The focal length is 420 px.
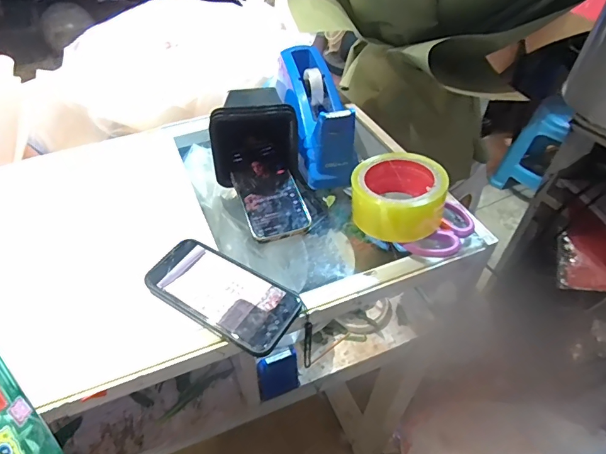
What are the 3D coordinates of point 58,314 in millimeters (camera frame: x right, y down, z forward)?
(-263, 94, 434)

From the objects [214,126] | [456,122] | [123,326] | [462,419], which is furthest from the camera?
[462,419]

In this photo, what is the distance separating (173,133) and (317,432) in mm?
827

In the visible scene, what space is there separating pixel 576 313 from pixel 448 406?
1.058ft

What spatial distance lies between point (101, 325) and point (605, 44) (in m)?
0.862

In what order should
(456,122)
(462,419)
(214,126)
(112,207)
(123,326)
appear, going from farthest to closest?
(462,419) → (456,122) → (112,207) → (214,126) → (123,326)

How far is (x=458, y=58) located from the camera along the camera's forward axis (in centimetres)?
67.3

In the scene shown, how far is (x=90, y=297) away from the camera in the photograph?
46.0 cm

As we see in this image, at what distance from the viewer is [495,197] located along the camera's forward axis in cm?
169.4

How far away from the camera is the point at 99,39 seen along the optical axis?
0.921 metres

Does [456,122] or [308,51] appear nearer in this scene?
[308,51]

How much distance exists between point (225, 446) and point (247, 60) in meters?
0.908

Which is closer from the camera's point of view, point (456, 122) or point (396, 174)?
point (396, 174)

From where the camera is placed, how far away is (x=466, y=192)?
39.73 inches

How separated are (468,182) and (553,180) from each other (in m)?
0.182

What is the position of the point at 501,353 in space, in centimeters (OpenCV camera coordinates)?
(42.5, 27.2, 93.6)

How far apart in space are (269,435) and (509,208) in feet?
3.931

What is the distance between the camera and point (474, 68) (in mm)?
678

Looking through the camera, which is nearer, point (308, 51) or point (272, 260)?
point (272, 260)

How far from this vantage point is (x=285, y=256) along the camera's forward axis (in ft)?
1.716

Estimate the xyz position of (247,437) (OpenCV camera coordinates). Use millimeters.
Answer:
(-140, 528, 1050)

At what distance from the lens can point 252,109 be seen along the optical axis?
503 millimetres

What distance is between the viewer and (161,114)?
2.706 ft
